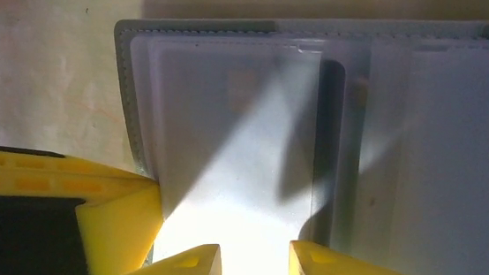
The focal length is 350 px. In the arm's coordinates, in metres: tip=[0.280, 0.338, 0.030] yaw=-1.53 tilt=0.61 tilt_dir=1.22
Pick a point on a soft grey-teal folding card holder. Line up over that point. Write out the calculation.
Soft grey-teal folding card holder: at (229, 115)
Spot straight below the gripper: (273, 242)
Error right in the image ≈ -0.013 m
Error up in the image ≈ 0.038 m
Image right, in the arm's axes = (cos(yaw), sin(yaw)) = (cos(-1.53), sin(-1.53)) = (0.041, -0.999)
Image up, in the arm's axes = (-sin(yaw), cos(yaw)) = (0.999, 0.041)
Move = error right · image right + error up · image up = -0.013 · (0.041, -0.999) + 0.038 · (0.999, 0.041) = (0.037, 0.015) m
New position = tip + move = (0.280, 0.338) + (0.037, 0.015) = (0.317, 0.353) m
Length of the move = √(0.037² + 0.015²) = 0.040 m
Lined up already (within 0.02 m)? 0.040 ≥ 0.02, so no
